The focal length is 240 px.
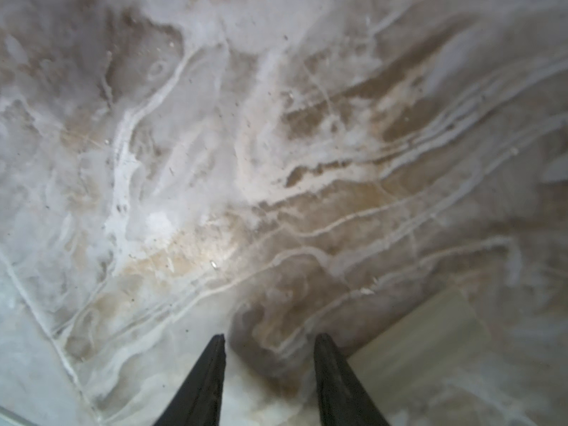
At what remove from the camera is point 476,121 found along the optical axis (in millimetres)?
83

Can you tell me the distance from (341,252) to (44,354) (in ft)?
0.495

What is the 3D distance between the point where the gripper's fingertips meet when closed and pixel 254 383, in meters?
0.022

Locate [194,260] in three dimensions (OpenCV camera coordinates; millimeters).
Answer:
(-38, 19, 99)

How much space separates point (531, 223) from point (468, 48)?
0.058 m

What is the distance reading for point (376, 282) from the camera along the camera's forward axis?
9.3 cm

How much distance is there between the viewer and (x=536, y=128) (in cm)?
8.2

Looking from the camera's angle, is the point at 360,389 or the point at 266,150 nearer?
the point at 360,389

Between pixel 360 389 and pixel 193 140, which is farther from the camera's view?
pixel 193 140

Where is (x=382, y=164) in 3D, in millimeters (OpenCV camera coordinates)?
(35, -16, 87)

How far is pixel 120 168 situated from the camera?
9.6 centimetres

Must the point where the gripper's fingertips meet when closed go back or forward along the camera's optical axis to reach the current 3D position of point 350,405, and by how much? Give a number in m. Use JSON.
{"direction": "back", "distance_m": 0.032}

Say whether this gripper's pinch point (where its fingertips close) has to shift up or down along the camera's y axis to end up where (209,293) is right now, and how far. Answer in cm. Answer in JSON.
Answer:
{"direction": "up", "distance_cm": 1.8}

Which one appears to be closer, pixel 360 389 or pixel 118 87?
pixel 360 389

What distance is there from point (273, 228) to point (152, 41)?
82 mm

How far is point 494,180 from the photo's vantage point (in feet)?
0.278

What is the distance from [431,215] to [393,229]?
0.044ft

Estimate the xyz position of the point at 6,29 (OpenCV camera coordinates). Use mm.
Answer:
(-116, -71, 92)

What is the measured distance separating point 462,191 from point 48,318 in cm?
18.5

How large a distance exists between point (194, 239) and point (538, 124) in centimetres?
12.5

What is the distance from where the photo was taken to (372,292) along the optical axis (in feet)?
0.307

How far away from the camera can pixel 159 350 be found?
0.348 ft

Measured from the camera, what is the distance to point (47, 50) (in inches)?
3.62

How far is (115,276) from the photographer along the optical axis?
103 mm

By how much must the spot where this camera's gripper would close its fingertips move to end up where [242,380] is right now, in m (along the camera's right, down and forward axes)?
(-0.012, 0.019, 0.009)
